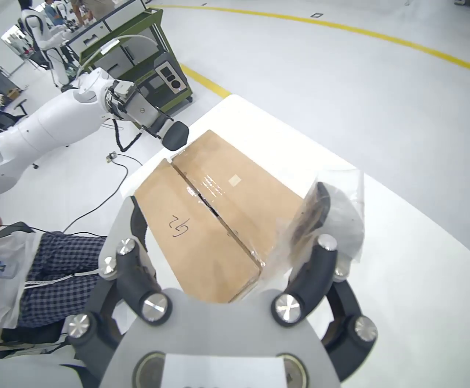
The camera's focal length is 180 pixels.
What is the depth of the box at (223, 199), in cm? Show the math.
Actual size: about 24.1 cm
Edges: (171, 268), (253, 162)
Size in pixels = sqrt((253 - 171)^2 + (268 - 162)^2) = 134 px
Distance from the camera = focal length * actual size / size in pixels = 180 * 24.1 / 134 = 32.4 cm
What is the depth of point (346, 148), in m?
1.110
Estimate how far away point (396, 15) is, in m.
1.588
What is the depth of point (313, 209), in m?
0.091
